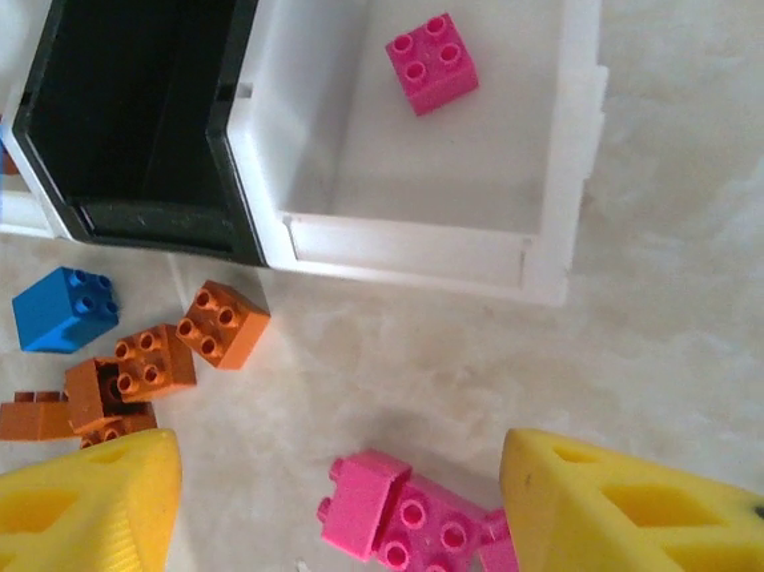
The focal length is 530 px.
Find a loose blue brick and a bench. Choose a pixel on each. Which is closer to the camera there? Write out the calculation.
Loose blue brick: pixel (64, 309), depth ≈ 26.8 cm
Bench: pixel (683, 333), depth ≈ 19.2 cm
Depths: 19.2 < 26.8
Answer: bench
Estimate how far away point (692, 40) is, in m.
0.213
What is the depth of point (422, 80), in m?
0.226
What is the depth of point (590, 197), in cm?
21.4
